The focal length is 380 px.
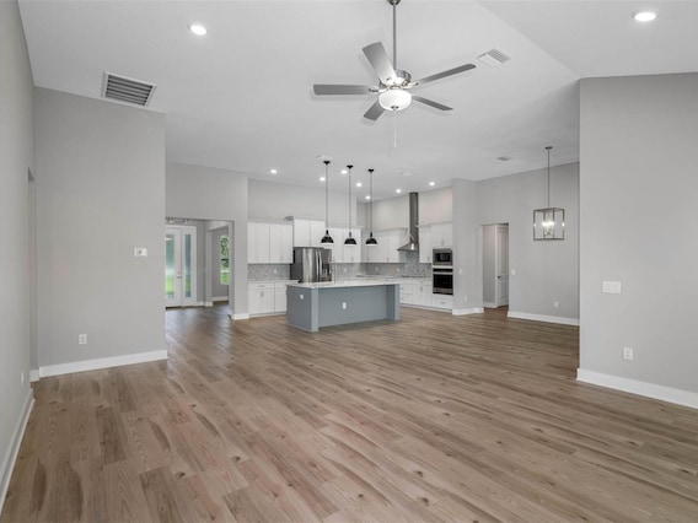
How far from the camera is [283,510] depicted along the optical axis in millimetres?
2020

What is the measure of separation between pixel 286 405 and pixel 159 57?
3.59 metres

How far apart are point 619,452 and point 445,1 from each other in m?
3.55

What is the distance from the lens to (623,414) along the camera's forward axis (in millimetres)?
3190

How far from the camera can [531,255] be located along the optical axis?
8.49m

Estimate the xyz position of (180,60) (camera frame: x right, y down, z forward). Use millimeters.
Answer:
(-1686, -2014, 3844)

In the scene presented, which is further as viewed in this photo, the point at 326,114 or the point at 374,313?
the point at 374,313

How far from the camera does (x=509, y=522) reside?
187 centimetres

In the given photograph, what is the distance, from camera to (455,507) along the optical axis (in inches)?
78.9

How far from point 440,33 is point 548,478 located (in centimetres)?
352

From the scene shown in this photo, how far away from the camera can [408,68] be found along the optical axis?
3.91 meters

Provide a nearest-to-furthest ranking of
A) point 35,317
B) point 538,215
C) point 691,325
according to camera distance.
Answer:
point 691,325
point 35,317
point 538,215

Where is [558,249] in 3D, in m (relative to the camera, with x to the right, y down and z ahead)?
(4.56, -0.26, 8.01)

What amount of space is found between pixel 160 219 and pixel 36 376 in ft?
7.33

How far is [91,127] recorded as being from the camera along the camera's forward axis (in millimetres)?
4735

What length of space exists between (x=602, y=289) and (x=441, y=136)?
3399 mm

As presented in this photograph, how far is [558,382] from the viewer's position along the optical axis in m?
4.03

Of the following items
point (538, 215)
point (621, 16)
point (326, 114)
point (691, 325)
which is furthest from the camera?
point (538, 215)

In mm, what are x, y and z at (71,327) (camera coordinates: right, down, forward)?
(-3264, 775, 4585)

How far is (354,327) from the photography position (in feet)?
24.9

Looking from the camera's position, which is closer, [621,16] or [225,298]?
[621,16]

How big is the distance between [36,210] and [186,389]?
2.71 meters

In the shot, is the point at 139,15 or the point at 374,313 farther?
the point at 374,313
